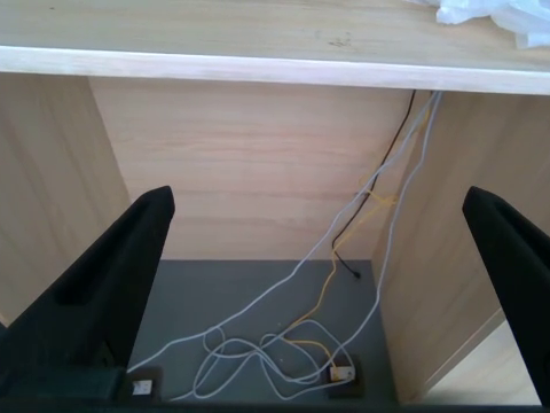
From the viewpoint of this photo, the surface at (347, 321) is 1.141 metres away.
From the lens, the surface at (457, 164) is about 0.732 metres away.
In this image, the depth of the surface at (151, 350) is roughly 1.083 metres.
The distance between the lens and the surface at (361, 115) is 0.872 metres.
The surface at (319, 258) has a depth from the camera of 1.266 metres.
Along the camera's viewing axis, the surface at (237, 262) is 1.266 metres out.
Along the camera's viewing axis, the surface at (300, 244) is 1.221 metres out.
